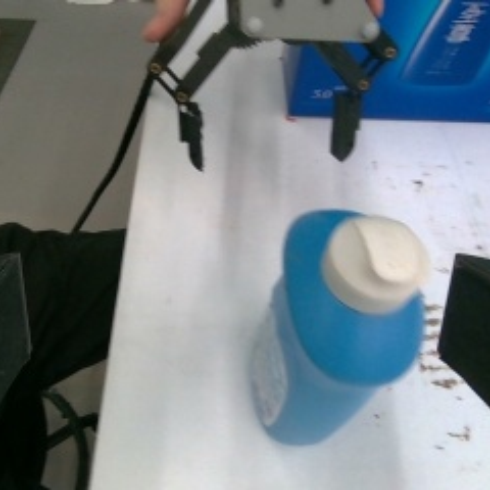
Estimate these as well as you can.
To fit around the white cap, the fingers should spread 3.3 centimeters.
